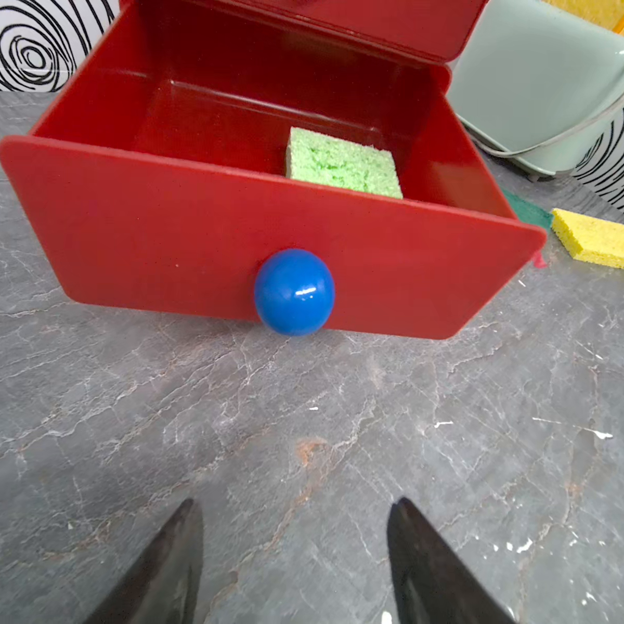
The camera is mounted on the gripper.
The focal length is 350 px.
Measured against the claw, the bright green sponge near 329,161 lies right.
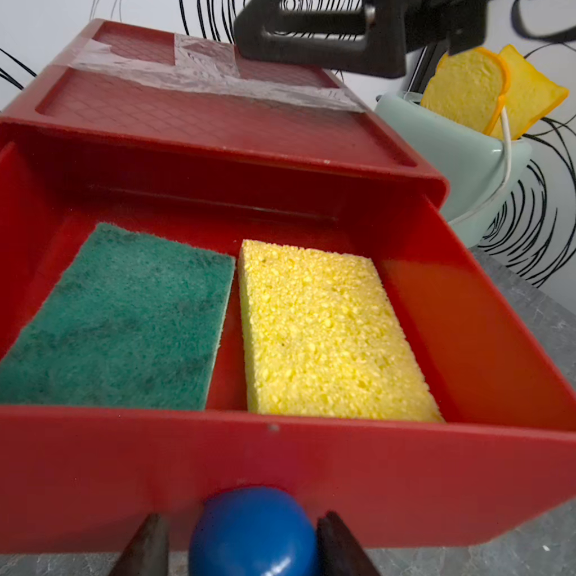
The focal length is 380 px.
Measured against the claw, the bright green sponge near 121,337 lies left.
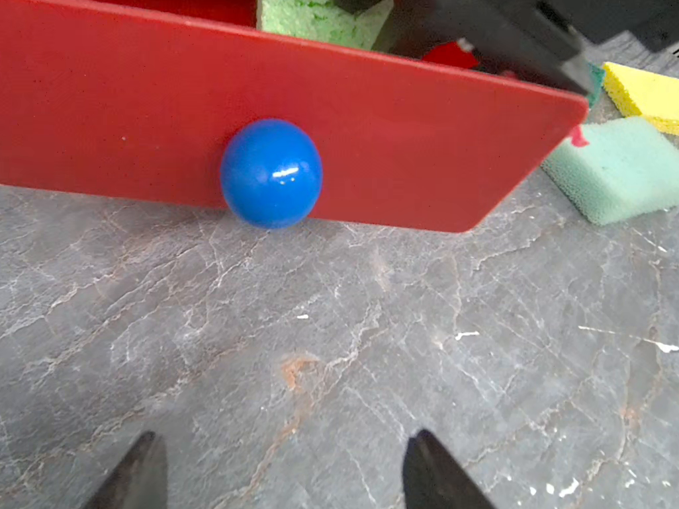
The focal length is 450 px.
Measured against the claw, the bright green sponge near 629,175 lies right.
